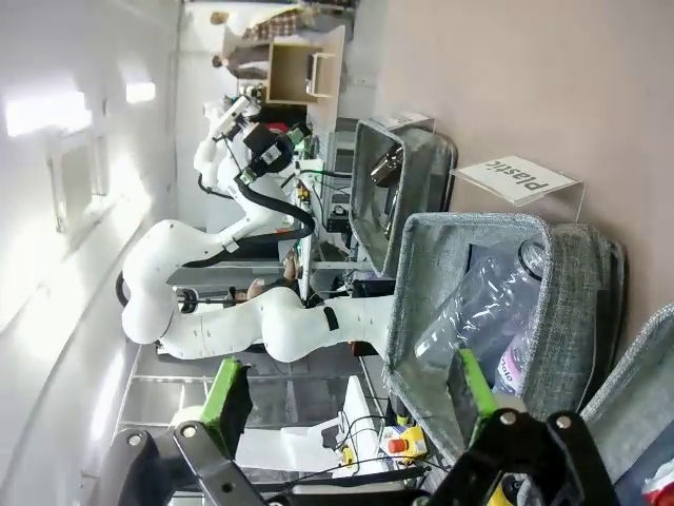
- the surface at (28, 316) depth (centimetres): 180
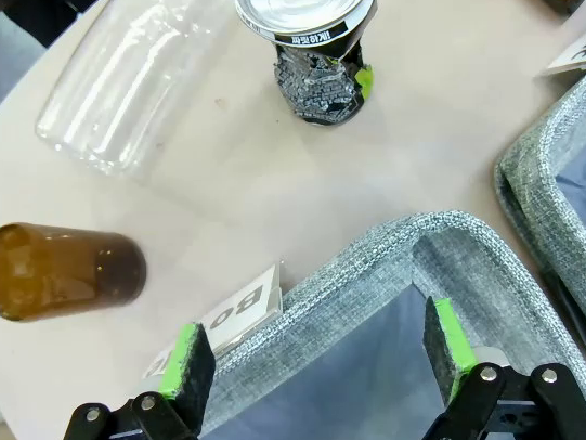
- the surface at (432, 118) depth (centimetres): 25
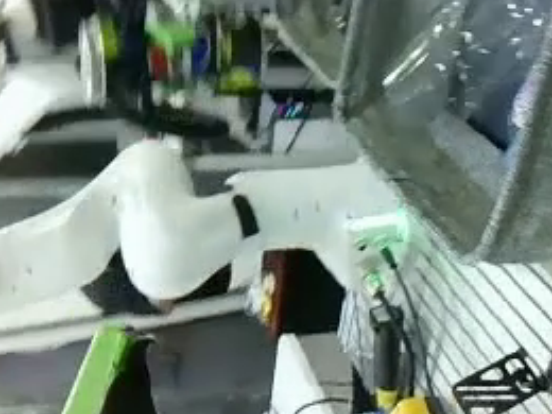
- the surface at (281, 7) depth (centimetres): 93
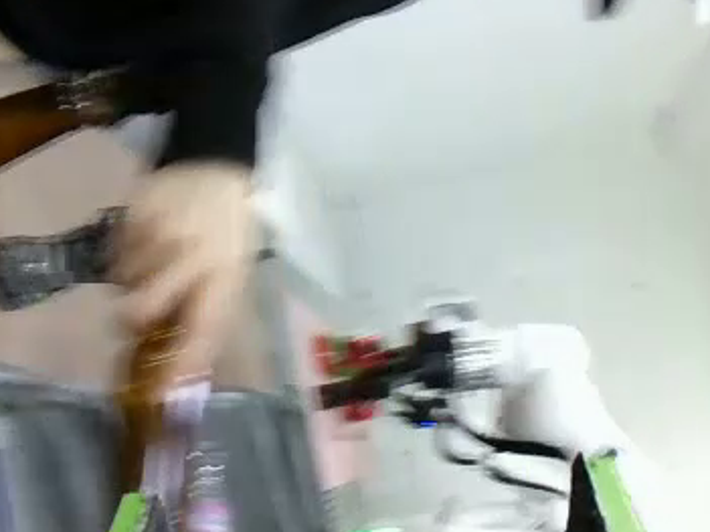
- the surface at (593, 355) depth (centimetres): 361
